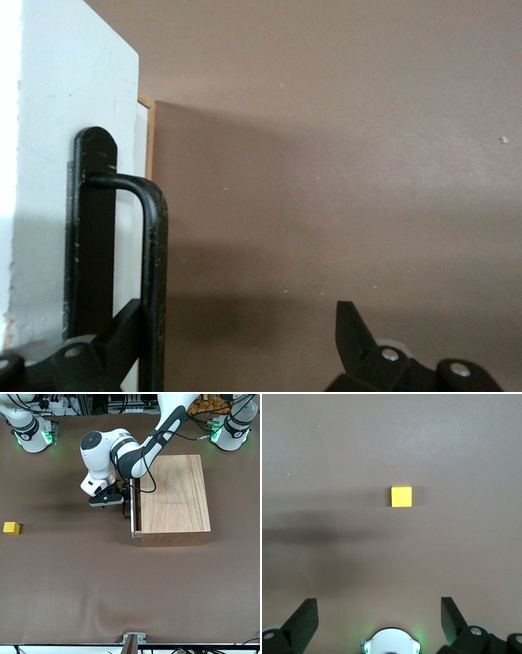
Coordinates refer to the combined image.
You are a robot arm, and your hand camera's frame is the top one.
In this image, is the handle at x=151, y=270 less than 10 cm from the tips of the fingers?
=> Yep.
